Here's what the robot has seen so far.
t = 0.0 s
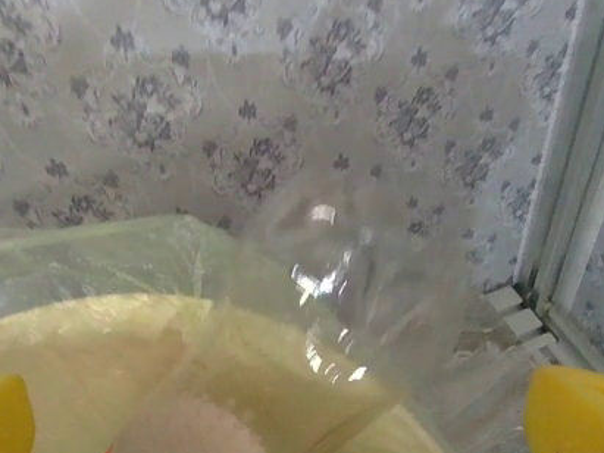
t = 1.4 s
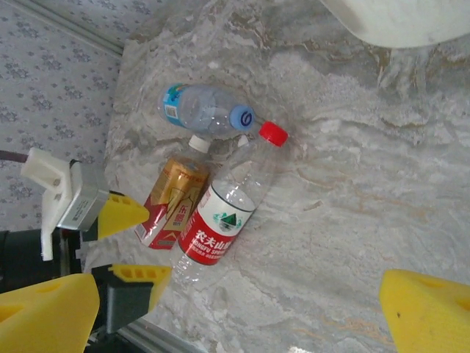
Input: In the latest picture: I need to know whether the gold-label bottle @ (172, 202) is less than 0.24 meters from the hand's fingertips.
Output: no
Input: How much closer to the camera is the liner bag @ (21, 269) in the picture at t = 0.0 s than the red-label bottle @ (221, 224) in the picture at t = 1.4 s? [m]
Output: 0.130
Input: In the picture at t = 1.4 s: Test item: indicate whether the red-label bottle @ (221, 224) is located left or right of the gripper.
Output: left
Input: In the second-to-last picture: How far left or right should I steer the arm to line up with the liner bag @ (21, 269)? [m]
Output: 0.093 left
